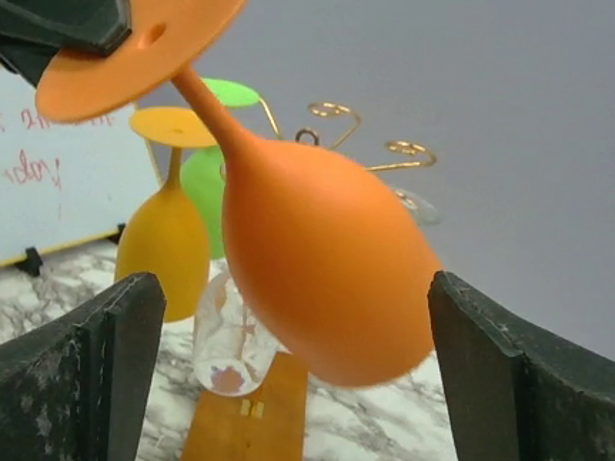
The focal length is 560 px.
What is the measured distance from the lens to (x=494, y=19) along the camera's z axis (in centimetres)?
67.8

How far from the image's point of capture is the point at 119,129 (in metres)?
0.922

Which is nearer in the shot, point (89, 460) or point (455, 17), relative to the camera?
point (89, 460)

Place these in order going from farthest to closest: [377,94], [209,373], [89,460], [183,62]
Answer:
[377,94]
[209,373]
[183,62]
[89,460]

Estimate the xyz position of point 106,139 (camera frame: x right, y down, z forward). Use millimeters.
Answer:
(-325, -148, 904)

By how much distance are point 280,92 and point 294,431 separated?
0.507 metres

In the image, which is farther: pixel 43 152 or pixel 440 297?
pixel 43 152

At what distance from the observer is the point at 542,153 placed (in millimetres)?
705

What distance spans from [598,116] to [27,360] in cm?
71.1

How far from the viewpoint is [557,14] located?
642 mm

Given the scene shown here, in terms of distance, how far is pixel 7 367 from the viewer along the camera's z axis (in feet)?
0.278

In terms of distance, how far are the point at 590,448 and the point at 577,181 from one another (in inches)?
27.99

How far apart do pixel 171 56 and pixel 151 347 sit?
0.072 m

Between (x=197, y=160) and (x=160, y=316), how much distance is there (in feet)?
1.389

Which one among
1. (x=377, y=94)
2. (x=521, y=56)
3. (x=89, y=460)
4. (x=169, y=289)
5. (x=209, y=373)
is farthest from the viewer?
(x=377, y=94)

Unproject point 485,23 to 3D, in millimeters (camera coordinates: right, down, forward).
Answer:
(223, -259, 685)

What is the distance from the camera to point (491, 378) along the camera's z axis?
9.5 cm

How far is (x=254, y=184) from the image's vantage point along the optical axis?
189 millimetres

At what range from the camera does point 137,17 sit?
6.63 inches

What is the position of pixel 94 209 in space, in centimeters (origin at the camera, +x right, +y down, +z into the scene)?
(-32.9, -3.3, 86.8)

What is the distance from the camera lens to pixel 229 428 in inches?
23.42

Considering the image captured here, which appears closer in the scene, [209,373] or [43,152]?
[209,373]

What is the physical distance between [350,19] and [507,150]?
0.925 ft
